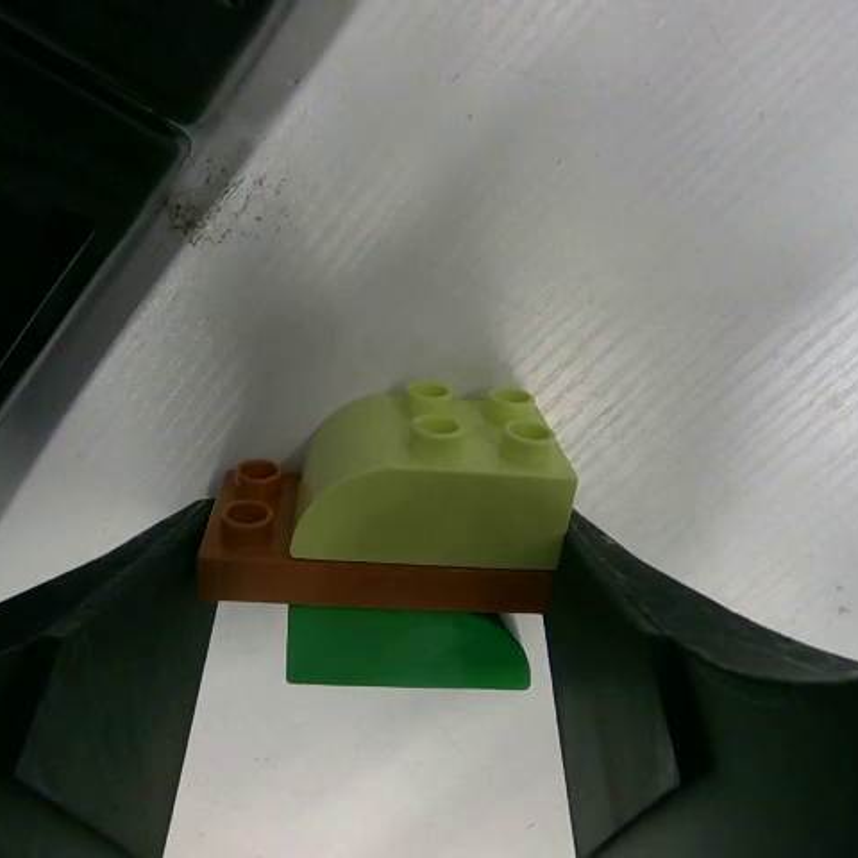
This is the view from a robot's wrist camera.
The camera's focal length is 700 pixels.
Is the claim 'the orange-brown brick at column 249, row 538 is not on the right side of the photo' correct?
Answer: yes
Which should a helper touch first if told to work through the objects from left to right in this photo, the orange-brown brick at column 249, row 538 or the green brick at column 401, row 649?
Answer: the orange-brown brick
